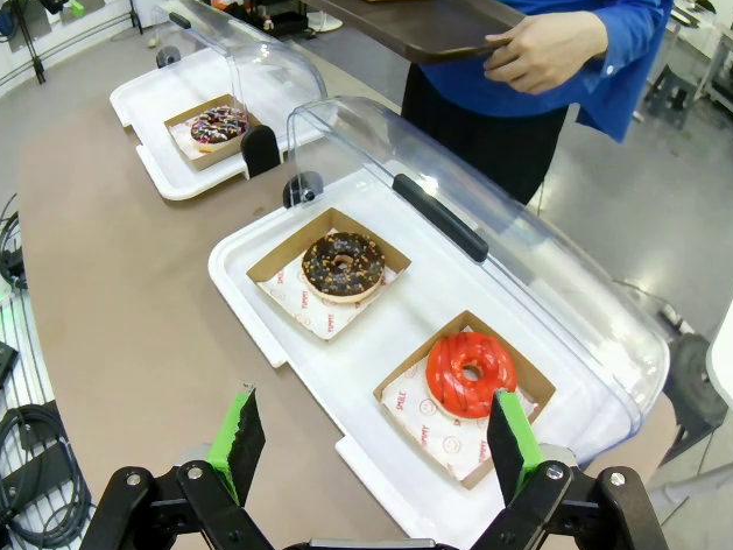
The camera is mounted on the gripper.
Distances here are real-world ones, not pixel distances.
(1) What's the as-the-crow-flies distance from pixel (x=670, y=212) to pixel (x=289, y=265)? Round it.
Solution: 92 inches.
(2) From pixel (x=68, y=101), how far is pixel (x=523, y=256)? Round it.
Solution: 113 inches.
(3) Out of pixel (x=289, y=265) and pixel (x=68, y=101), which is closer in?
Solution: Pixel (x=289, y=265).
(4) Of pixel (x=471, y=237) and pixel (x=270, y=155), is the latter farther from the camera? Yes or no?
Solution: Yes.
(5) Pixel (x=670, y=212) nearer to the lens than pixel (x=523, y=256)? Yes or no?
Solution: No.
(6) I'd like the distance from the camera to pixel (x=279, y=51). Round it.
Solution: 20 inches.
